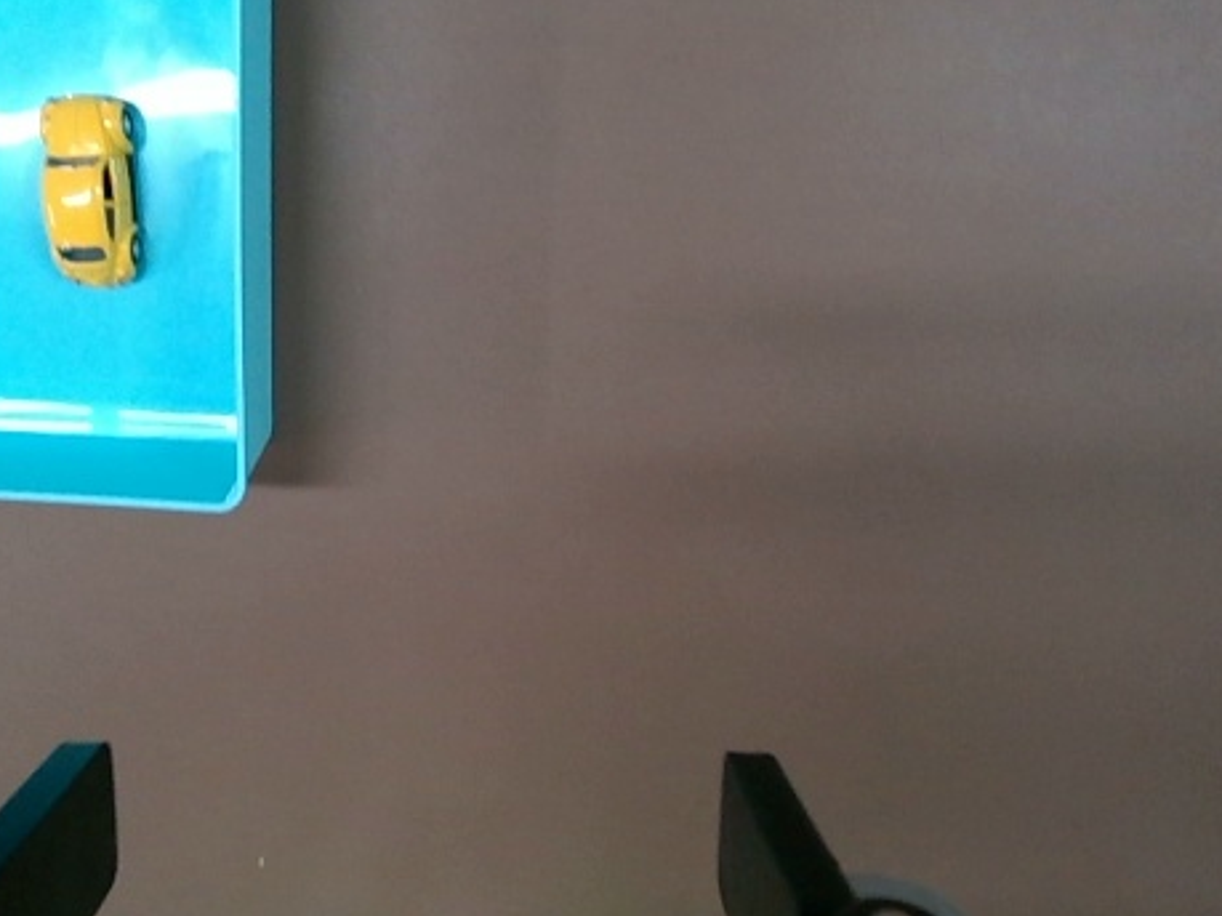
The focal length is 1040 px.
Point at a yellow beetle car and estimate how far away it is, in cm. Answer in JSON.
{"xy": [89, 131], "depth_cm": 55.9}
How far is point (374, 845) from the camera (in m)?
0.678
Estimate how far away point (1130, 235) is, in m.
0.581
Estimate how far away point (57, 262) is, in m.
0.576
